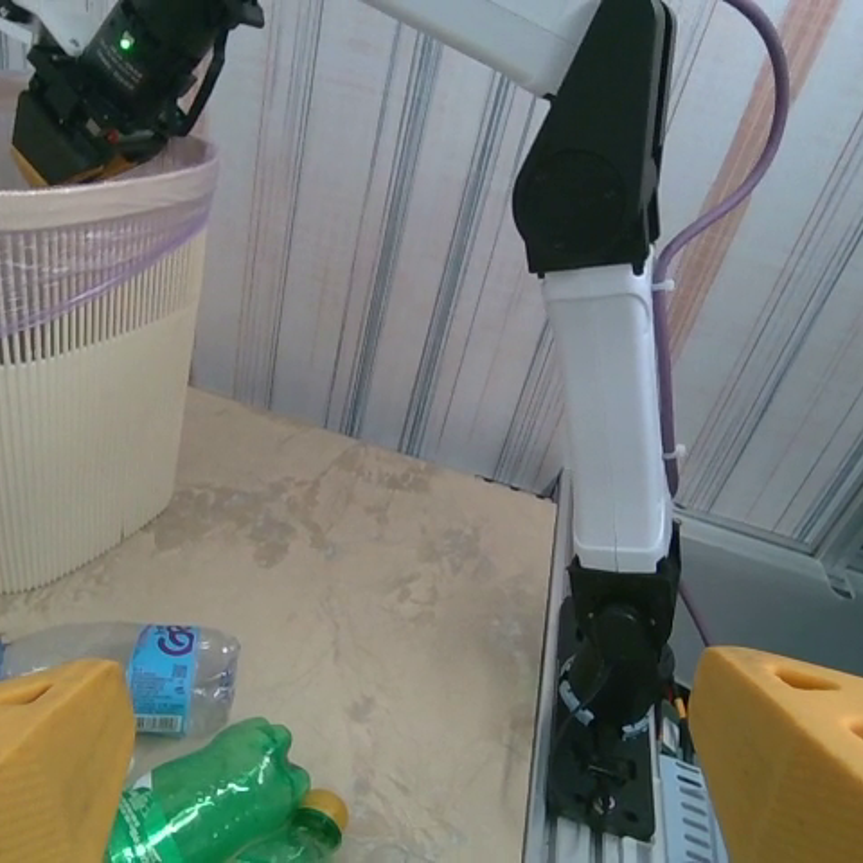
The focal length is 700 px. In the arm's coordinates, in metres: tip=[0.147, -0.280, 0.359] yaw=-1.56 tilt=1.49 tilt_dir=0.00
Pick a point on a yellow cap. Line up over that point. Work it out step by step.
Yellow cap: pixel (328, 806)
Spot straight below the gripper: below the image
Gap right in the image ~ 0.016 m
Gap up in the image ~ 0.166 m
Image right, in the arm's axes = (cos(yaw), sin(yaw)) = (cos(-1.56), sin(-1.56)) = (0.011, -1.000)
Image up, in the arm's axes = (-sin(yaw), cos(yaw)) = (1.000, 0.011)
Move = gap right * image right + gap up * image up = 0.016 * (0.011, -1.000) + 0.166 * (1.000, 0.011) = (0.166, -0.014) m
New position = tip + move = (0.147, -0.280) + (0.166, -0.014) = (0.313, -0.294) m
Length of the move = sqrt(0.166**2 + (-0.014)**2) = 0.167 m
Lined up before moving (within 0.02 m)? 0.167 >= 0.02, so no
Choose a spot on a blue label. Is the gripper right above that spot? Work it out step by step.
Blue label: pixel (164, 676)
Spot straight below the gripper: below the image
Gap right in the image ~ -0.092 m
Gap up in the image ~ 0.220 m
Image right, in the arm's axes = (cos(yaw), sin(yaw)) = (cos(-1.56), sin(-1.56)) = (0.011, -1.000)
Image up, in the arm's axes = (-sin(yaw), cos(yaw)) = (1.000, 0.011)
Move = gap right * image right + gap up * image up = -0.092 * (0.011, -1.000) + 0.220 * (1.000, 0.011) = (0.219, 0.094) m
New position = tip + move = (0.147, -0.280) + (0.219, 0.094) = (0.366, -0.186) m
Length of the move = sqrt(0.219**2 + 0.094**2) = 0.238 m
Lined up (within 0.02 m)? 0.238 >= 0.02, so no
